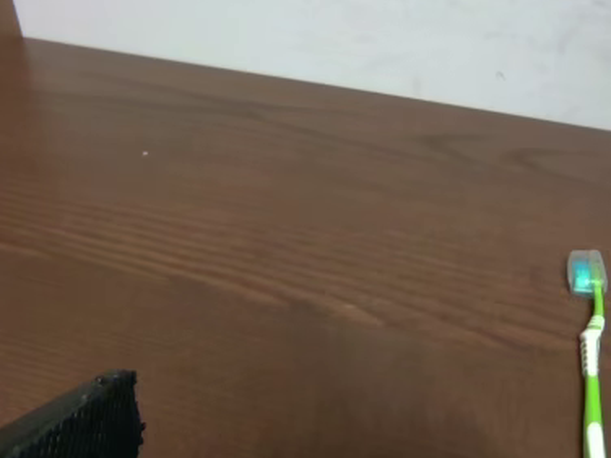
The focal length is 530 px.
How far off is the spot at (587, 333) from whoever took this picture? Tell me briefly. Answer: About 29.4 cm.
Distance from the spot at (103, 236) to the spot at (316, 285)? Tell me briefly. Answer: About 15.4 cm apart.
Does the spot at (515, 20) sit beyond the 75 cm mark from the camera? (Y/N) Answer: N
How far away does the spot at (520, 15) sit from the point where this was shot? Answer in a sentence. Answer: The spot at (520, 15) sits about 51.0 cm away.
Camera distance of the spot at (103, 236)? Answer in a sentence. Answer: It's about 38.8 cm away.
Say which is nearer to the lens: the spot at (316, 285) or the spot at (522, 159). Tell me briefly. Answer: The spot at (316, 285), by the look of it.
